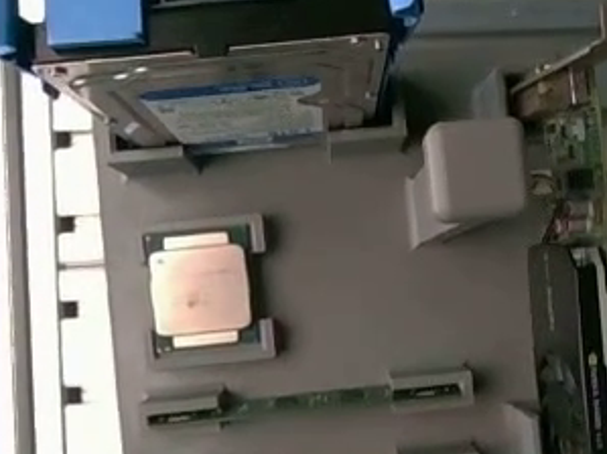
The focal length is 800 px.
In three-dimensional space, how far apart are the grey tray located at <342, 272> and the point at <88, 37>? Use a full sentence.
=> From the grey tray located at <342, 272> to the point at <88, 37> it is 17.8 cm.
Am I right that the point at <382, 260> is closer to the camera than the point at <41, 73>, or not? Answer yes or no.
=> no
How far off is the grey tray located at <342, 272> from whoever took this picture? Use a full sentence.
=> The distance from the camera to the grey tray located at <342, 272> is 36.5 cm.
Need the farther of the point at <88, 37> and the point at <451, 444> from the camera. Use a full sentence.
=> Between the point at <88, 37> and the point at <451, 444>, the more distant from the lens is the point at <451, 444>.
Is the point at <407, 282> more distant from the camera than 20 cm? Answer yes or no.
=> yes
